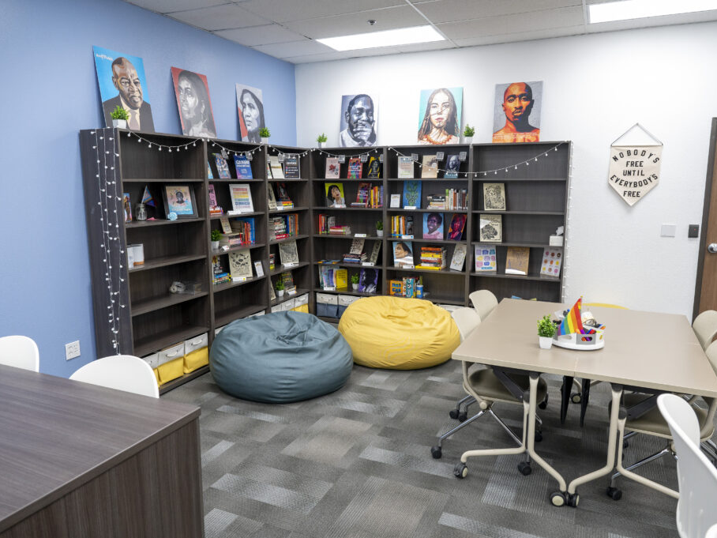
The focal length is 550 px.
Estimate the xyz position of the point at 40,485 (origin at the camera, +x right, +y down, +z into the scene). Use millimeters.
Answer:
(-801, 545, 1372)

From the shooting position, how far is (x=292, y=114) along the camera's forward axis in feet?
21.3

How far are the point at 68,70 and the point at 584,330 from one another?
3763 millimetres

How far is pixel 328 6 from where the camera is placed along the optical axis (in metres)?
4.32

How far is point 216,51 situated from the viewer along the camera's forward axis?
5.17 meters

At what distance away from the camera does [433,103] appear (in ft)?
19.1

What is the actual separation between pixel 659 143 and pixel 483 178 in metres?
1.61

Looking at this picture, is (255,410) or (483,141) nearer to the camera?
(255,410)

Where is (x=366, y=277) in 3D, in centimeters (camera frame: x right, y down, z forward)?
(10, 10, 630)

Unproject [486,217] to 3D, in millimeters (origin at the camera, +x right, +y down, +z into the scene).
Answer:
(1327, -531, 5678)

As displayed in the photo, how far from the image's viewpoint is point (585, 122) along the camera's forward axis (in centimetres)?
534

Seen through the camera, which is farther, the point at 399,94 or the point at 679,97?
the point at 399,94

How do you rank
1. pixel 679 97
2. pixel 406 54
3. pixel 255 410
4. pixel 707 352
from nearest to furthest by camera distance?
pixel 707 352 < pixel 255 410 < pixel 679 97 < pixel 406 54

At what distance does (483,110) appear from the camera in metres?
5.67

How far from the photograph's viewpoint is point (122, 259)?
385 centimetres

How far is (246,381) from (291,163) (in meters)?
2.74

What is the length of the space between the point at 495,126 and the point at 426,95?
2.75 feet

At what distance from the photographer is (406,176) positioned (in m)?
5.86

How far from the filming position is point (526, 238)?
18.6 ft

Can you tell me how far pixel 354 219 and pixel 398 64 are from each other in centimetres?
178

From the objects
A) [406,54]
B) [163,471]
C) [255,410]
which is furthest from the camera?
[406,54]

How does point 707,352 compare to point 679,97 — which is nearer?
point 707,352

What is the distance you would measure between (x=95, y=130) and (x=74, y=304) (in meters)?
1.25
